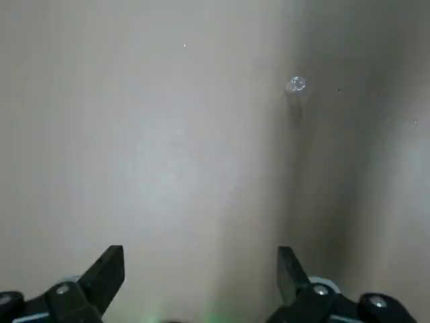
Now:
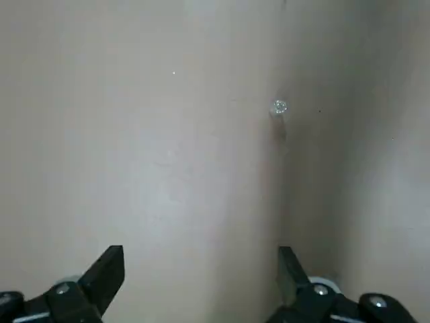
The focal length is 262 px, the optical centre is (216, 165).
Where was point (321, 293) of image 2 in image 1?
on the gripper
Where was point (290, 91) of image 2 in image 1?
[308, 67]
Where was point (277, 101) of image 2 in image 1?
[295, 78]
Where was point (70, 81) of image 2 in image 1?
[72, 55]
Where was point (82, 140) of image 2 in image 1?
[86, 119]
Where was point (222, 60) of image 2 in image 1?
[235, 33]
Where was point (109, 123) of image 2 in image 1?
[114, 101]
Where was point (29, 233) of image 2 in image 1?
[34, 214]
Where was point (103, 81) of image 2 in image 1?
[106, 55]
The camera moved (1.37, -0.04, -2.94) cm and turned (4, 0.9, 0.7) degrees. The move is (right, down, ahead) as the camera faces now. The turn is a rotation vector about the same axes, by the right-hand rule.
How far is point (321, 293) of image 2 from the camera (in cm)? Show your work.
Same point in image 1: it moves with the camera, so can't triangulate
Depth by eye ≈ 9.2 cm
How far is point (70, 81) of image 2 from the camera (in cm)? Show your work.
Same point in image 1: (72, 55)
Lens distortion: small
Without the rotation = (72, 55) rotated by (-4, -0.9, -0.7) degrees = (69, 77)
Parallax in y = 77 − 81 = -4 px, too small to triangulate
Depth by eye ≈ 58.6 cm
